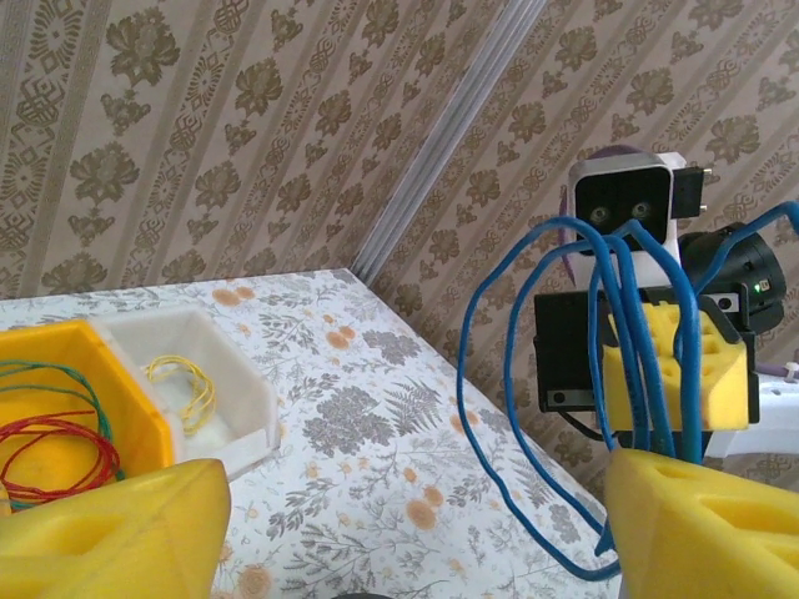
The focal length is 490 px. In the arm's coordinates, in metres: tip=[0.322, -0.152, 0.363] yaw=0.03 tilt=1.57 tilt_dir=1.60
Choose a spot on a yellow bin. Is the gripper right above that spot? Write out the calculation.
Yellow bin: pixel (54, 462)
Going straight down, the gripper lands: below the picture
Offset right in the picture ≈ -0.151 m
Offset up in the picture ≈ 0.230 m
Picture right, in the arm's axes = (cos(yaw), sin(yaw)) = (cos(0.03), sin(0.03)) = (1.000, 0.030)
Picture up, in the arm's axes = (-sin(yaw), cos(yaw)) = (-0.030, 1.000)
Move = offset right · picture right + offset up · picture up = -0.151 · (1.000, 0.030) + 0.230 · (-0.030, 1.000) = (-0.158, 0.225) m
Target = tip + move = (0.322, -0.152) + (-0.158, 0.225) = (0.164, 0.073) m
Distance to move = √((-0.158)² + 0.225²) = 0.275 m
Lined up (within 0.02 m)? 0.275 ≥ 0.02, so no
